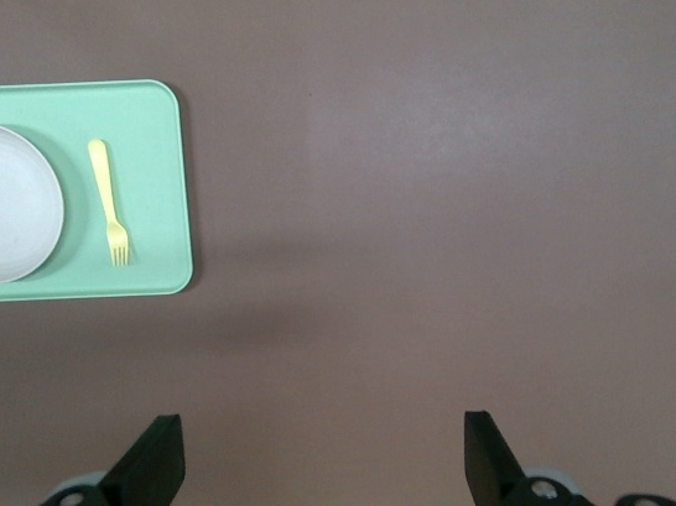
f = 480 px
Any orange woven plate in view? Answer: No
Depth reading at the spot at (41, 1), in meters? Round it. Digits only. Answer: 0.58
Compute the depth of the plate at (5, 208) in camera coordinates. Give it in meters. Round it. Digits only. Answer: 0.61
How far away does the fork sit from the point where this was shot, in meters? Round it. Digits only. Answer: 0.60
